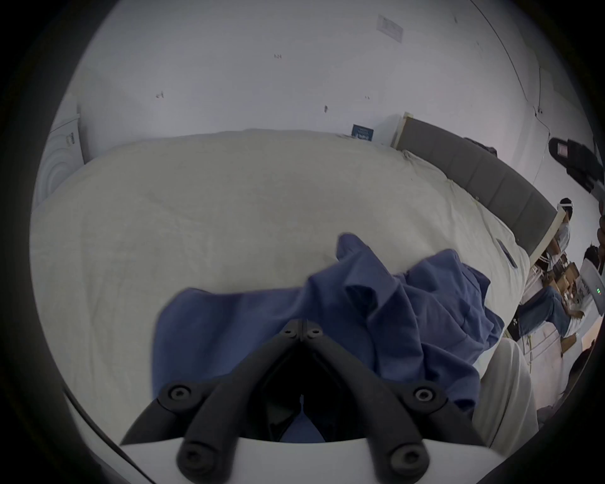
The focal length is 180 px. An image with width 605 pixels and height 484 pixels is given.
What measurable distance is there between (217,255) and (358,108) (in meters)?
1.235

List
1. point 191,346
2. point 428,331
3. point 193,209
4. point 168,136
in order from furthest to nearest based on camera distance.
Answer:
1. point 168,136
2. point 193,209
3. point 428,331
4. point 191,346

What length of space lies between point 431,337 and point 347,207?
252 mm

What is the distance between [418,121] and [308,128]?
0.752 metres

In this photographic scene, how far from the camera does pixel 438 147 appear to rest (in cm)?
75.1

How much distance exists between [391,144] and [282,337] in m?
1.511

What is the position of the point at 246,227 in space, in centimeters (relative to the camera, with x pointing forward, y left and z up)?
(23.1, 7.6, 2.0)

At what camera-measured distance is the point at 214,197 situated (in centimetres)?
27.0

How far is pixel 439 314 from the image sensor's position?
0.142 m

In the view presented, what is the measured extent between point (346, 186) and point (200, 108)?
0.932 metres

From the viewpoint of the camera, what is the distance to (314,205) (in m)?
0.301

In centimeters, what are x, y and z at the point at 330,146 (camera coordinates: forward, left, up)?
(66.1, -11.0, 39.4)

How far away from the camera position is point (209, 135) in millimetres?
685

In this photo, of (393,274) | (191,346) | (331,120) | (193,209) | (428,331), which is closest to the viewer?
(191,346)

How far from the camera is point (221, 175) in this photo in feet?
1.088

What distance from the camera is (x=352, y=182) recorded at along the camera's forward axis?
1.348 ft

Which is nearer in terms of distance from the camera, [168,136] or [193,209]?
[193,209]

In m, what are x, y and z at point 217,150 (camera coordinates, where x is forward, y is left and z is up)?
(0.462, 0.263, 0.283)

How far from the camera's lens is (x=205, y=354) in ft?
0.359

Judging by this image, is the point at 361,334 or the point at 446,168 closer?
the point at 361,334

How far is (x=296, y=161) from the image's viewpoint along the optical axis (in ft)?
1.480

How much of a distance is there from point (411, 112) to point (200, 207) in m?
1.576

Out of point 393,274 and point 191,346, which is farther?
point 393,274
